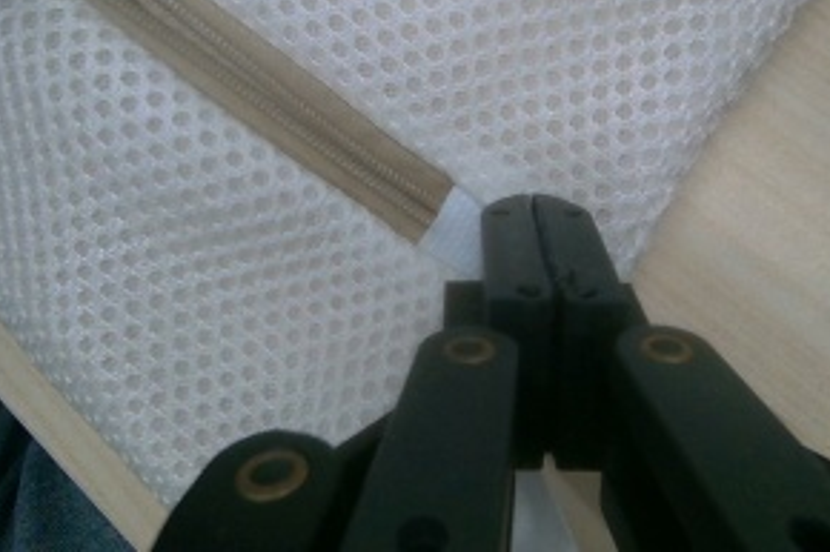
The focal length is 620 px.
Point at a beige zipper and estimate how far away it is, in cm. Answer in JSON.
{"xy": [224, 81], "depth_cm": 11.7}
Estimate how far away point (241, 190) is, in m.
0.11
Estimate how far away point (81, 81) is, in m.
0.11
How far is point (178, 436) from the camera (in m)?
0.11
